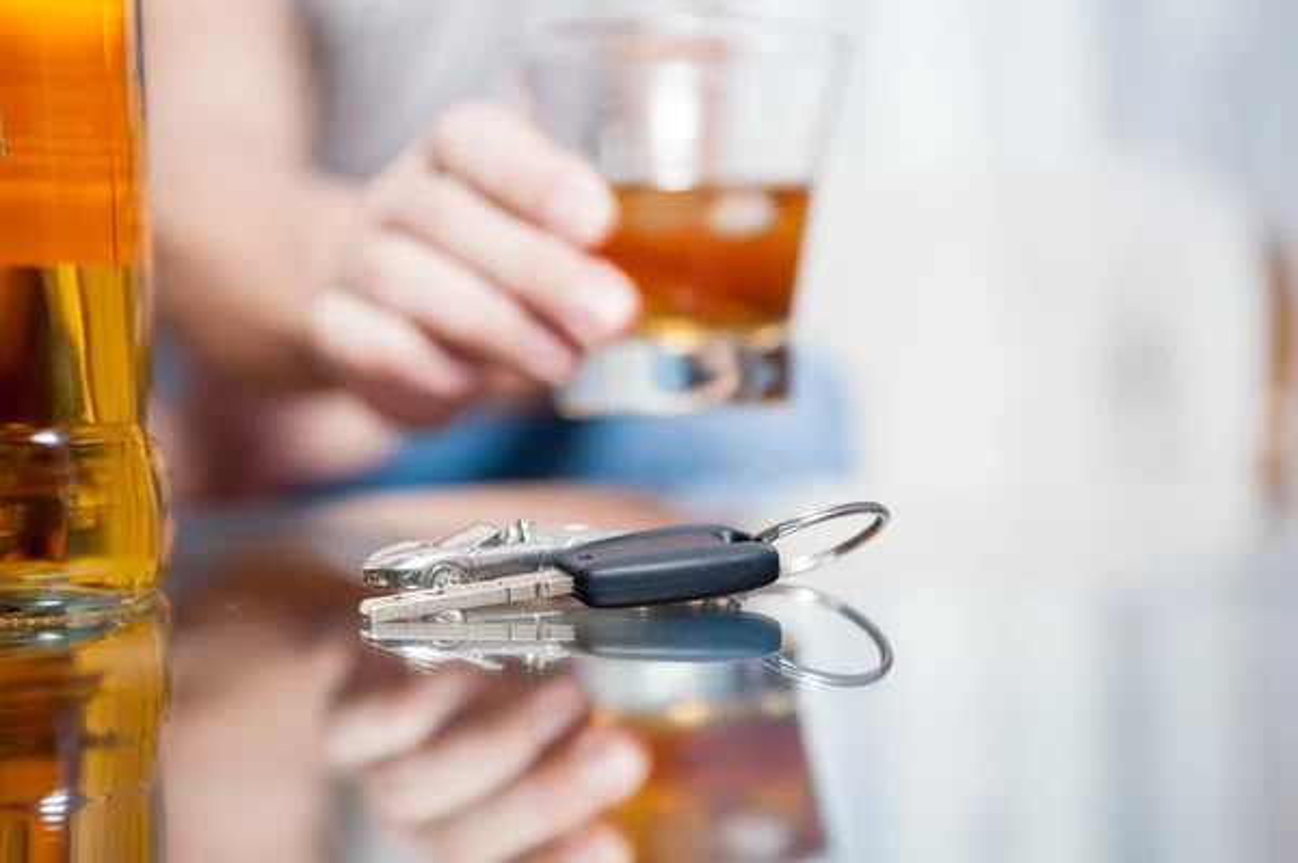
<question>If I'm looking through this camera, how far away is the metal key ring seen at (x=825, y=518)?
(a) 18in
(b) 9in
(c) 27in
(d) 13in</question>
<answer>a</answer>
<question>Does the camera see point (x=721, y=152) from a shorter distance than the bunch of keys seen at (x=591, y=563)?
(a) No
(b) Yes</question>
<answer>a</answer>
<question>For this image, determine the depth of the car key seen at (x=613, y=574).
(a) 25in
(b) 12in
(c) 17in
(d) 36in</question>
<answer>c</answer>
